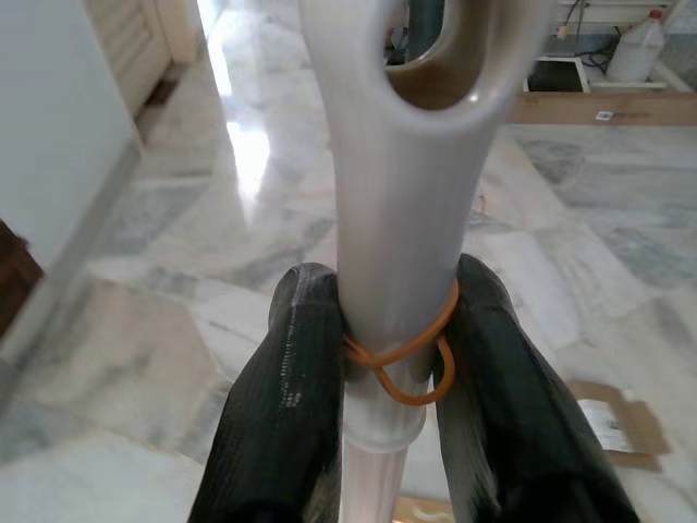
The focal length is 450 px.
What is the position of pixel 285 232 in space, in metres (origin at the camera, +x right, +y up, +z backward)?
(-0.176, 0.073, -1.140)

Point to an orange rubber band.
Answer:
(402,365)

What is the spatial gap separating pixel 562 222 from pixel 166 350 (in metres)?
1.025

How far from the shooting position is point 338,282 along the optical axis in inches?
3.00

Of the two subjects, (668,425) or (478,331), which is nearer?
(478,331)

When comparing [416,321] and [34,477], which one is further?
[34,477]

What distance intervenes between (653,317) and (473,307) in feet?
3.696

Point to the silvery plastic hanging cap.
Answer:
(419, 131)

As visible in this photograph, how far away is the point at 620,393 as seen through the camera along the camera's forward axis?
856 mm

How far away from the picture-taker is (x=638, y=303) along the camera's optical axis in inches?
39.71

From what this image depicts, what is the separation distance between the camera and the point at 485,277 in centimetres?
8.0

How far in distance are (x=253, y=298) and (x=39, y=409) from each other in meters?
0.451

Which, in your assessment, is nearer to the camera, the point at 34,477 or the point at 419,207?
the point at 419,207

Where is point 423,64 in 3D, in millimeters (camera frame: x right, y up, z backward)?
(11, 30, -68)

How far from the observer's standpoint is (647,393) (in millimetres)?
865

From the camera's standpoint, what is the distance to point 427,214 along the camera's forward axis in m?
0.061

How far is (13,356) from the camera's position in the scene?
85.5 centimetres

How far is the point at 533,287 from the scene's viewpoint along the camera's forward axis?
1030 millimetres

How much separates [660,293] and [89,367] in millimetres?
1264
